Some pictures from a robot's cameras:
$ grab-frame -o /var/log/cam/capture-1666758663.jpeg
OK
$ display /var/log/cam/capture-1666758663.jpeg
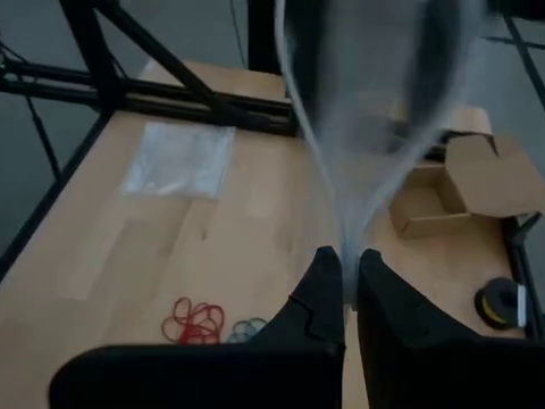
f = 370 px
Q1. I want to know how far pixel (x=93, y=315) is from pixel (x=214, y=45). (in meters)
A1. 1.88 m

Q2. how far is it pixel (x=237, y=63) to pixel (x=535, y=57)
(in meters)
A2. 1.86 m

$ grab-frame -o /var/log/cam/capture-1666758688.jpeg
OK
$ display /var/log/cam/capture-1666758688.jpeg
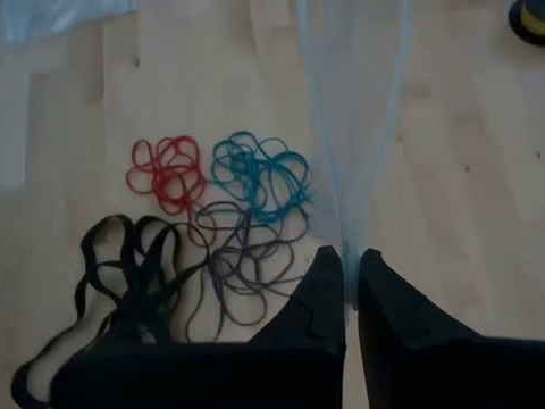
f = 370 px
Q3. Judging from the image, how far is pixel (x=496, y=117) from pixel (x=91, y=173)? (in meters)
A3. 0.41 m

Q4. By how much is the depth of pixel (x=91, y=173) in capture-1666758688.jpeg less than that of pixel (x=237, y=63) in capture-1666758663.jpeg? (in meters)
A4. 1.57 m

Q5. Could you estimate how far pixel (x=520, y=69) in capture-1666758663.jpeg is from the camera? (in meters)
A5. 2.07 m

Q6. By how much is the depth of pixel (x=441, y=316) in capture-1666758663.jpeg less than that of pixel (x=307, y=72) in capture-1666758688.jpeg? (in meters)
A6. 0.33 m

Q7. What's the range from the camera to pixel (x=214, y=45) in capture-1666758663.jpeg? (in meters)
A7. 2.07 m

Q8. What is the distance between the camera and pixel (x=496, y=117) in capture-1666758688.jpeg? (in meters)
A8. 0.35 m

